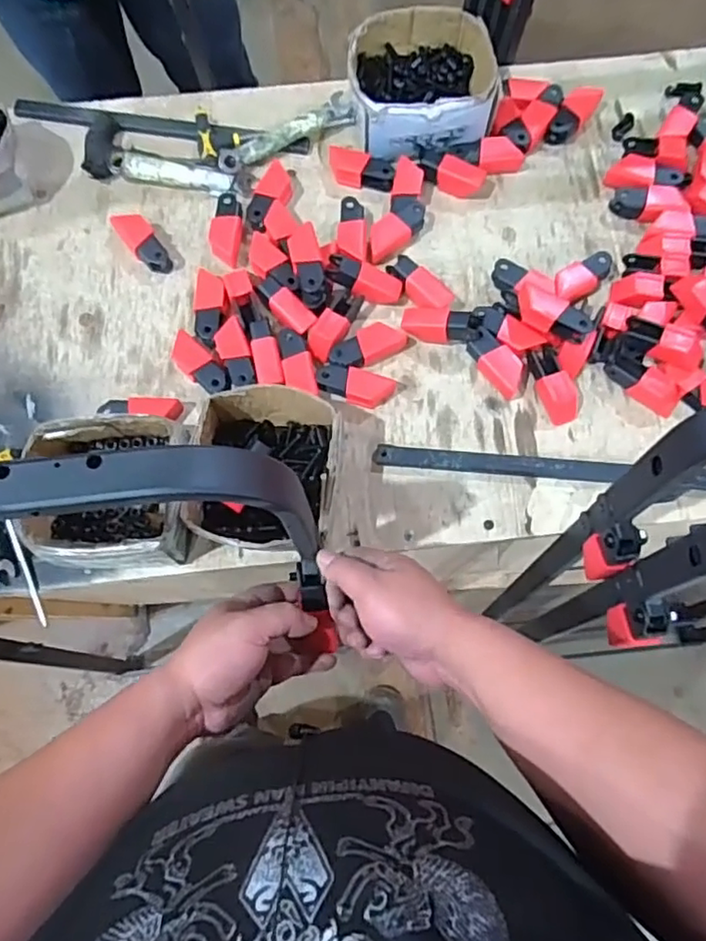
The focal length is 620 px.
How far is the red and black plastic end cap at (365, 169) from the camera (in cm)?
75.7
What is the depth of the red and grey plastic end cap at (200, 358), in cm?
70.9
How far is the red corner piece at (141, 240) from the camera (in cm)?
72.9
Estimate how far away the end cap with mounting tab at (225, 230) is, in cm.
73.4
